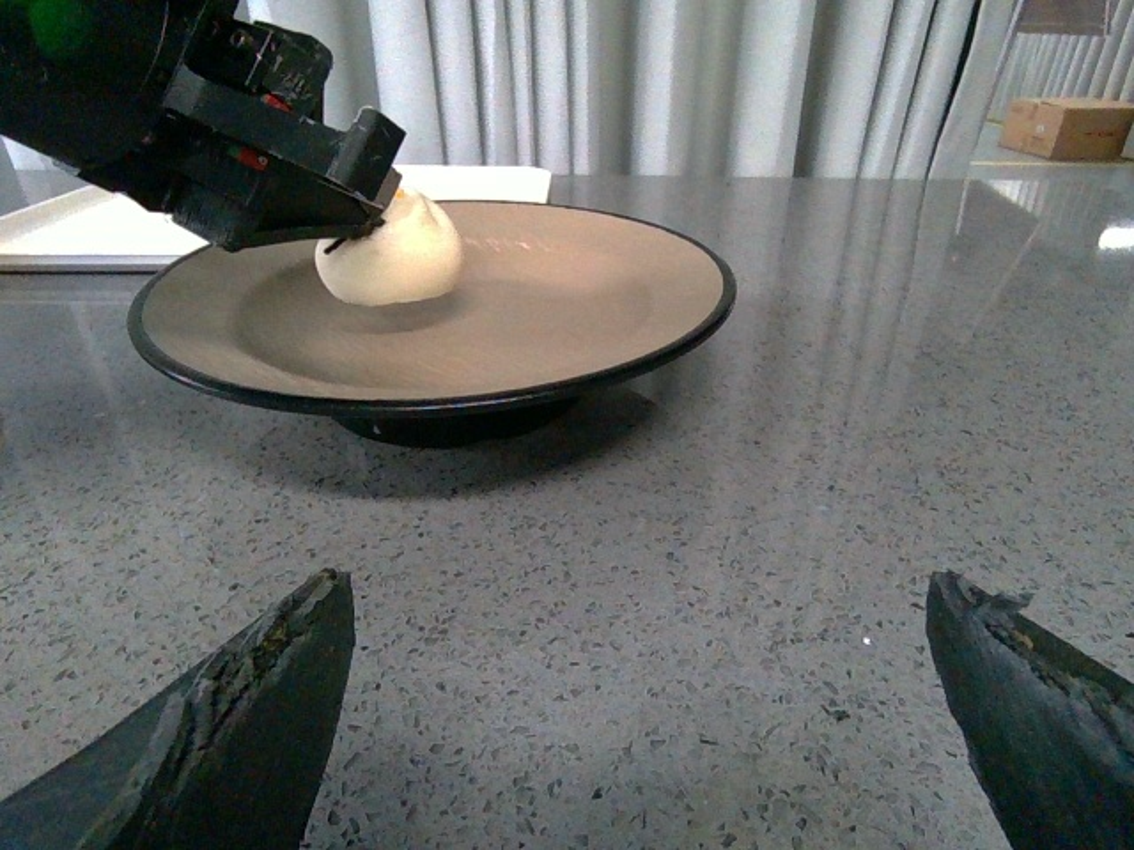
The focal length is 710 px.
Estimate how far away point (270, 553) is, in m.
0.206
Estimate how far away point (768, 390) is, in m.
0.296
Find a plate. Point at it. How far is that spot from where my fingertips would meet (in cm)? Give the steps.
Where the fingertips would meet: pixel (622, 592), depth: about 10.0 cm
Plate: pixel (573, 301), depth: about 32.1 cm
Ahead = object depth - fingertip depth = 32.1 - 10.0 = 22.1 cm
Right of the fingertips: about -0.5 cm
Down from the fingertips: about -8.2 cm
Total distance = sqrt(ahead^2 + right^2 + down^2) = sqrt(22.1^2 + (-0.5)^2 + (-8.2)^2) = 23.6 cm
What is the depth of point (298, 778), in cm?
8.5
